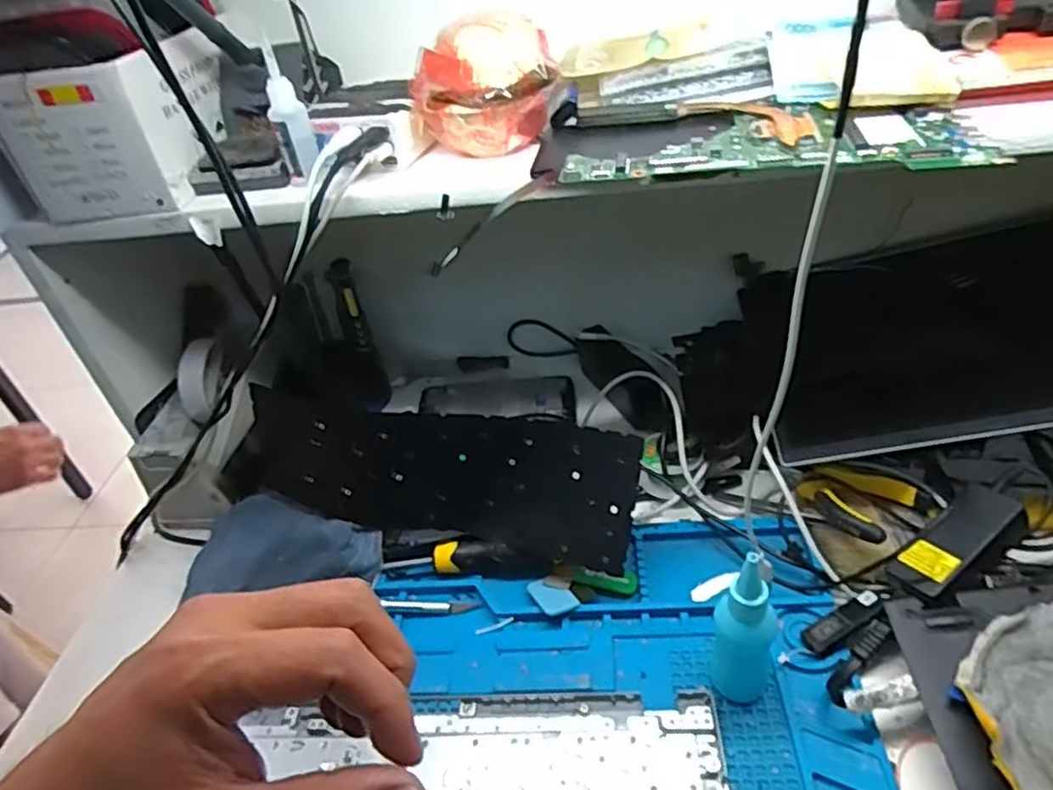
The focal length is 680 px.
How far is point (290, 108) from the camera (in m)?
0.443
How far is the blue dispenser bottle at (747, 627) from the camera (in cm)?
40.3
